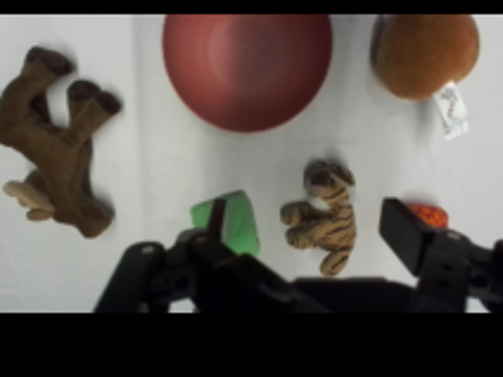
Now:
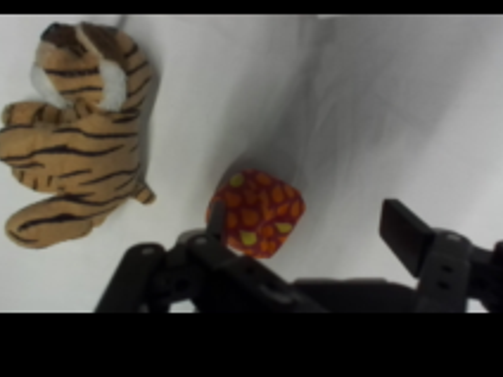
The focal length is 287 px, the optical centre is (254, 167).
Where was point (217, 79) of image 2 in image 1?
[377, 166]
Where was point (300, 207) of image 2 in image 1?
[447, 219]
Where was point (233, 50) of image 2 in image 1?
[382, 150]
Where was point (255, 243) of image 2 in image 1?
hidden
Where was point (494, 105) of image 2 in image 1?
out of view
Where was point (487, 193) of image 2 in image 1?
out of view
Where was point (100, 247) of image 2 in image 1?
hidden
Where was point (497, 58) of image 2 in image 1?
out of view
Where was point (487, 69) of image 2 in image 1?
out of view
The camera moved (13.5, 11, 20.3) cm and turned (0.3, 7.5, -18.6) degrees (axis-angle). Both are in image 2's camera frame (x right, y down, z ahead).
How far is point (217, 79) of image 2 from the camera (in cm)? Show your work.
Same point in image 1: (377, 166)
Lens distortion: small
With the camera's turn undone = (377, 166) rotated by (-0.3, -7.5, 18.6) degrees = (329, 199)
Shift in y = 199 - 79 = 120 px
Pixels from centre = 199 - 167 = 32 px
Depth = (focal length * move down - pixels from centre * move ahead) / shift = (287 * 11 - 32 * 20.3) / 120 = (3157 - 649.6) / 120 = 2507.4 / 120 = 20.9 cm
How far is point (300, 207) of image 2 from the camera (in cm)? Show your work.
Same point in image 1: (447, 219)
Lens distortion: small
With the camera's turn undone = (447, 219) rotated by (-0.3, -7.5, 18.6) degrees = (373, 266)
Shift in x = 373 - 300 = 73 px
Pixels from centre = 373 - 254 = 119 px
Depth = (focal length * move right - pixels from centre * move ahead) / shift = (287 * 13.5 - 119 * 20.3) / 73 = (3874.5 - 2415.7) / 73 = 1458.8 / 73 = 20.0 cm
